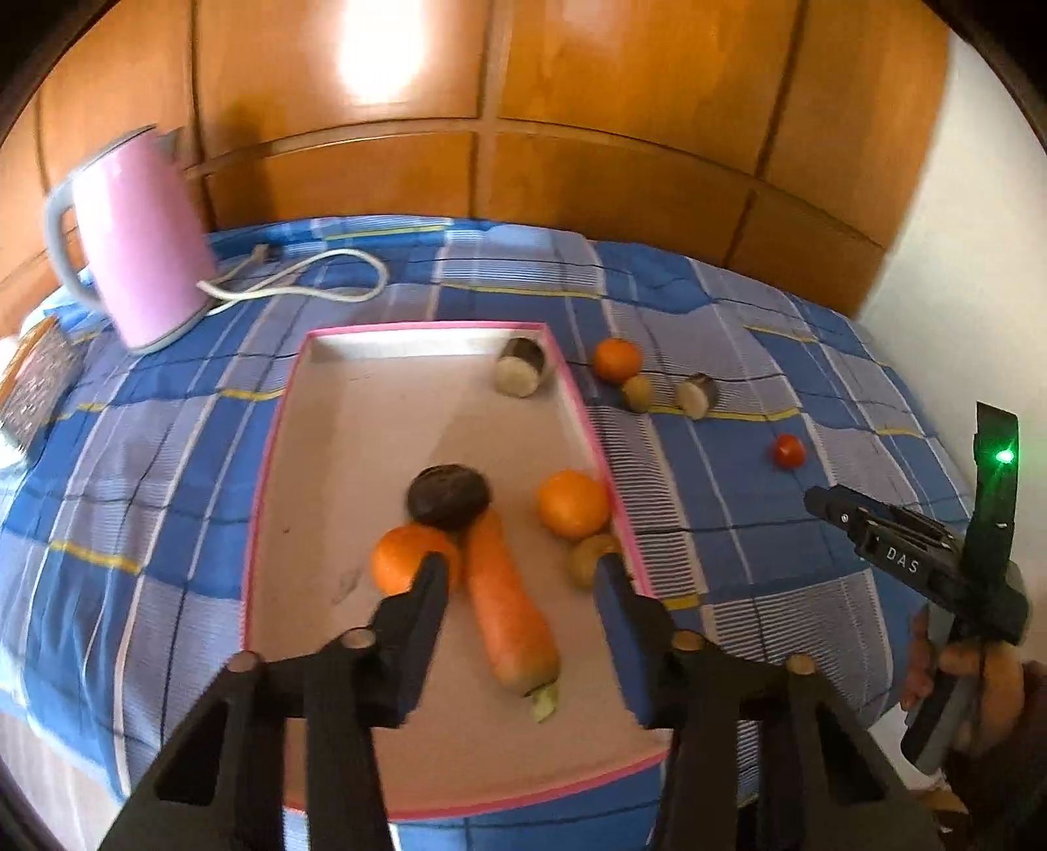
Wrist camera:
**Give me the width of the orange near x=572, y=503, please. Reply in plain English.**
I'd estimate 3.7 centimetres.

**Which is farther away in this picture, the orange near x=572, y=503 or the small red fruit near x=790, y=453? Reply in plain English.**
Looks like the small red fruit.

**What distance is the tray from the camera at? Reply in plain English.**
Roughly 26.2 centimetres from the viewpoint.

